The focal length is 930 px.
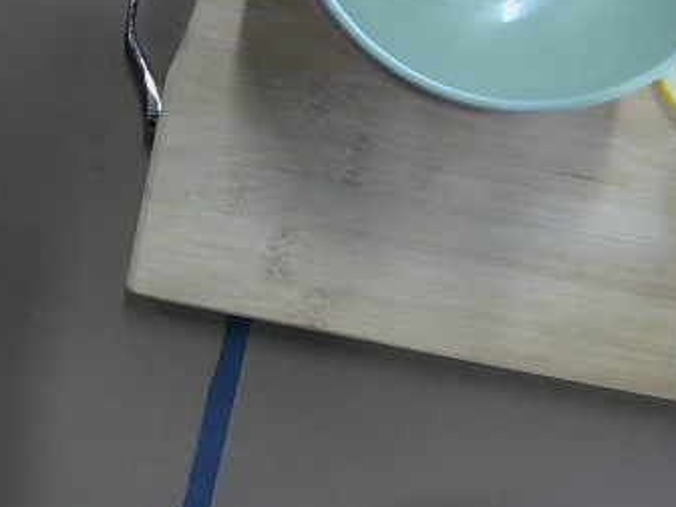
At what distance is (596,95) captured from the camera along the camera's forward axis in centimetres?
26.5

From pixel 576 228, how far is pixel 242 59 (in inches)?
5.26

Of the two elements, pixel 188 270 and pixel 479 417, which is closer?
pixel 188 270

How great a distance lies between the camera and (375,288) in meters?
0.336

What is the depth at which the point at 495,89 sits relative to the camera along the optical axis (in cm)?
27.2

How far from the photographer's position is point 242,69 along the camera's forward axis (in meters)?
0.319

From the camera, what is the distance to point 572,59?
290 millimetres

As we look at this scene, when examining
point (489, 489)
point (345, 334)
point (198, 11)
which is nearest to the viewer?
point (198, 11)

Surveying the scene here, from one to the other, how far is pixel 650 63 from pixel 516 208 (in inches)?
3.24

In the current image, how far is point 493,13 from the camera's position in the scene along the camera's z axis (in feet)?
1.019

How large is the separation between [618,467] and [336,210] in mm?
144

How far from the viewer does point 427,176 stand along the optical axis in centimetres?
33.4

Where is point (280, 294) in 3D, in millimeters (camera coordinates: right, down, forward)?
(-20, 15, 330)

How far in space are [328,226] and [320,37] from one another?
66 millimetres

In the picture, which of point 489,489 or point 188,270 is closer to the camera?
point 188,270

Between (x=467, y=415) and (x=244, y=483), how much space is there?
86 mm

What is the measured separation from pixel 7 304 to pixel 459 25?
0.605ft

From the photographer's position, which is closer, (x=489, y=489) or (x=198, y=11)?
(x=198, y=11)

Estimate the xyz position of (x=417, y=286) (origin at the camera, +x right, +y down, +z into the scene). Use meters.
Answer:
(0.028, 0.012, 0.339)

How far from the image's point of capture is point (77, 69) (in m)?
0.320

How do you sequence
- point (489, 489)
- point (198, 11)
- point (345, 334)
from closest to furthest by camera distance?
point (198, 11) < point (345, 334) < point (489, 489)

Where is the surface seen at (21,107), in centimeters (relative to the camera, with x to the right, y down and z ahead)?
(-11.2, -5.2, 31.8)

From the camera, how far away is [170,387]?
13.26 inches
